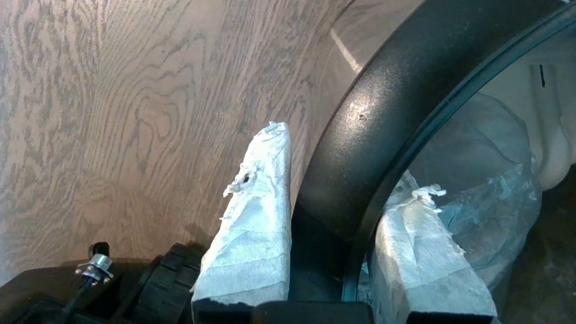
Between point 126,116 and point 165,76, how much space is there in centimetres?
8.2

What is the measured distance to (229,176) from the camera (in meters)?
0.465

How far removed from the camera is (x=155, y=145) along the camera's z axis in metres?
0.464

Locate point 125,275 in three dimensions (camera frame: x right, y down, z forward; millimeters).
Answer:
(-228, 158, 490)

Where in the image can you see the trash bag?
(481, 198)

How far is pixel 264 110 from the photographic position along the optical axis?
426 millimetres

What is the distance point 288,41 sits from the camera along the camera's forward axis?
0.391 m

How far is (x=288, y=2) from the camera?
0.376 metres

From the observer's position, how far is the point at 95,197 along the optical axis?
20.14 inches

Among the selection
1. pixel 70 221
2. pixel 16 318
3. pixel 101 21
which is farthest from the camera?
pixel 70 221

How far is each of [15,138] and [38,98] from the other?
0.079m

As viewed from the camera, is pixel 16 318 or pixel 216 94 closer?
pixel 16 318

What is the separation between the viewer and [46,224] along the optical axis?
0.546 meters

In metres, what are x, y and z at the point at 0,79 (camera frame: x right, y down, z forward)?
(-0.382, -0.110, 0.462)

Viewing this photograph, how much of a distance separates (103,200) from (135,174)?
2.87 inches

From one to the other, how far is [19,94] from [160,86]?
0.204 m

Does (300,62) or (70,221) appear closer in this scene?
(300,62)

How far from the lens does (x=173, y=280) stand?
1.396 ft
